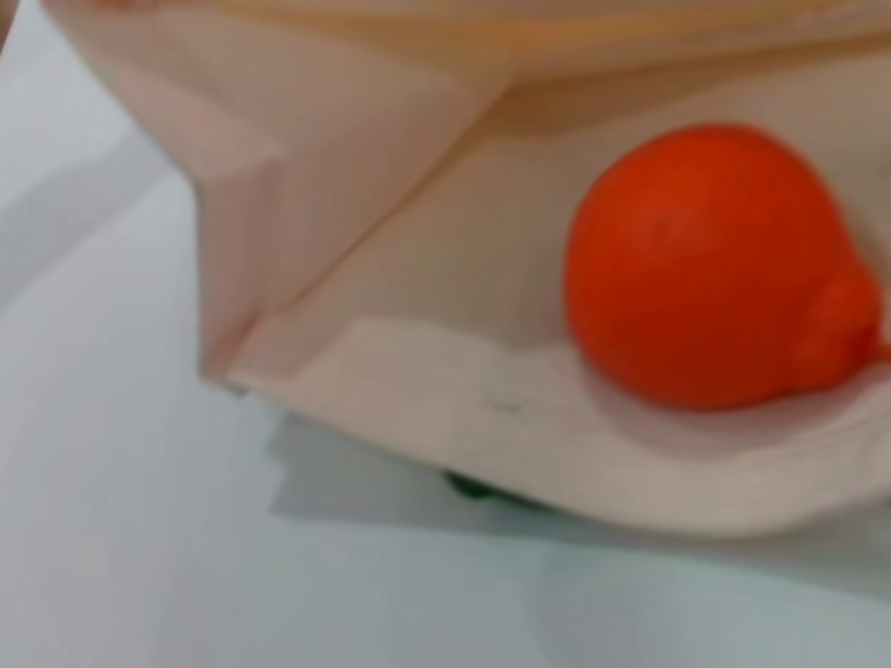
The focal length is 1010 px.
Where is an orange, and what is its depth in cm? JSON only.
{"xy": [719, 270], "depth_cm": 26.4}
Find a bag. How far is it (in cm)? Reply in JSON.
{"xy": [337, 151], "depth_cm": 32.5}
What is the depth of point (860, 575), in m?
0.262
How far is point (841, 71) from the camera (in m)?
0.382
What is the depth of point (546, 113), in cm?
41.4
